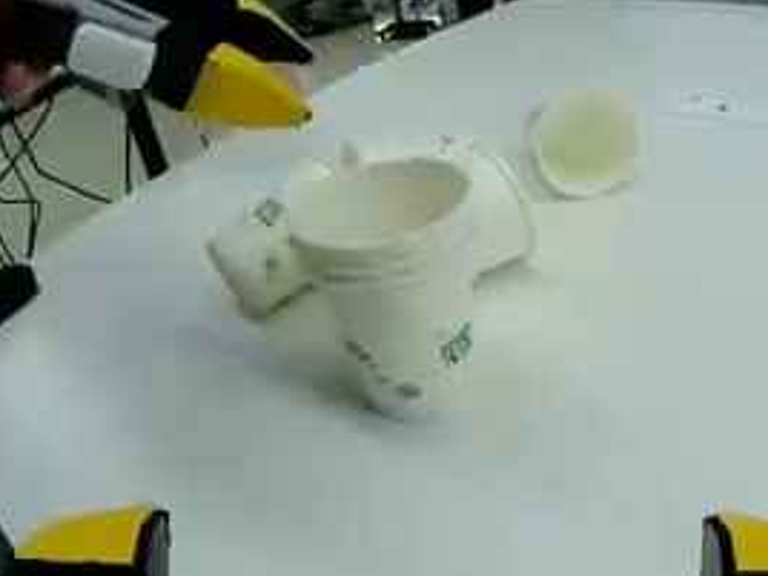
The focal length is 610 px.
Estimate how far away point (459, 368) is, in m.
0.253
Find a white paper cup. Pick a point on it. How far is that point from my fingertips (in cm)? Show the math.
Where the fingertips would meet: at (478, 476), depth ≈ 12.8 cm
White paper cup: at (391, 259), depth ≈ 21.1 cm
Forward = object depth - fingertip depth = 21.1 - 12.8 = 8.3 cm
Right of the fingertips ≈ -2.4 cm
Down from the fingertips ≈ -4.5 cm
Total distance = sqrt(forward^2 + right^2 + down^2) = sqrt(8.3^2 + (-2.4)^2 + (-4.5)^2) = 9.7 cm
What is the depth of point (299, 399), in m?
0.285
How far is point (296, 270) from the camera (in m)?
0.343
